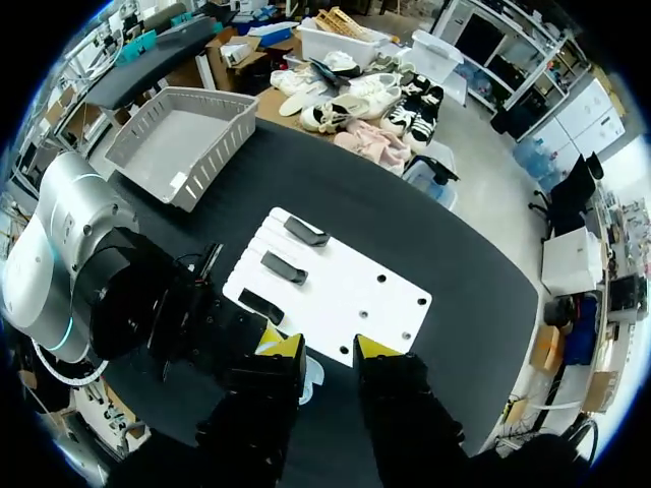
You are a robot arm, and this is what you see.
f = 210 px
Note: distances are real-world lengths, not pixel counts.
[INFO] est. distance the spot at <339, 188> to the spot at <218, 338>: 11.9 inches
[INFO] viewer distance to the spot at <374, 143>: 23.1 inches
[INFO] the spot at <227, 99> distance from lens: 12.2 inches
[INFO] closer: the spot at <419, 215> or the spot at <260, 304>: The spot at <260, 304>
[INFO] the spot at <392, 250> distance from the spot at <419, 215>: 3.7 inches
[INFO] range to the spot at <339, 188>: 14.1 inches
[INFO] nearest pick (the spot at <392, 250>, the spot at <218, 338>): The spot at <218, 338>
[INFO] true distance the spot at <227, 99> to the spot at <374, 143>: 17.4 inches
